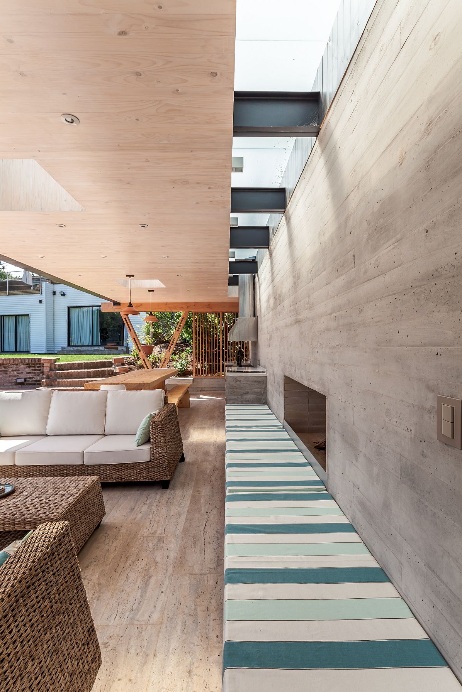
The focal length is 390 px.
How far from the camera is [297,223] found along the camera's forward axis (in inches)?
110

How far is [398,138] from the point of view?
1.16m

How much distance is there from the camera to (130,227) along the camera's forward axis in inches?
144

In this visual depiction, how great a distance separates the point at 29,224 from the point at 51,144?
1727 millimetres

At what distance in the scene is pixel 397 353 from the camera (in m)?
1.17

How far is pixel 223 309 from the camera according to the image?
32.1 ft

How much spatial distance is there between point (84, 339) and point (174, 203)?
14.2 metres

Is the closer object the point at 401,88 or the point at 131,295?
the point at 401,88

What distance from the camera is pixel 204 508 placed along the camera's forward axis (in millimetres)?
2935

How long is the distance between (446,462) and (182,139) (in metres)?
1.93

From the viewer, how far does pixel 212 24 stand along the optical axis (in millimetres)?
1318

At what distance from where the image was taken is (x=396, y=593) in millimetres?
1174

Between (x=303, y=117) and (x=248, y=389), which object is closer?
(x=303, y=117)

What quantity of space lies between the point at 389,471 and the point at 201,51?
64.5 inches

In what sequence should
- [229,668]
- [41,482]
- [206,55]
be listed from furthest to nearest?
[41,482] > [206,55] > [229,668]

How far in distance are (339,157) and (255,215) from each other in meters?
2.88

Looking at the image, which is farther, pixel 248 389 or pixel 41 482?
pixel 248 389

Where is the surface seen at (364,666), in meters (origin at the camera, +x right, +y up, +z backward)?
(0.32, -0.77, -0.93)

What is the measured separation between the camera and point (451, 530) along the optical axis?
0.90 m

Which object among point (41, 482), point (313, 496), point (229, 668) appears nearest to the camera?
point (229, 668)

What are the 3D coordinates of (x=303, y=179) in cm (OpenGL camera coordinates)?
(48, 111, -258)

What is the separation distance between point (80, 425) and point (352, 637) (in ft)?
10.7

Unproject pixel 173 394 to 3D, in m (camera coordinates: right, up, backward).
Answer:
(-1.02, -0.86, -6.82)
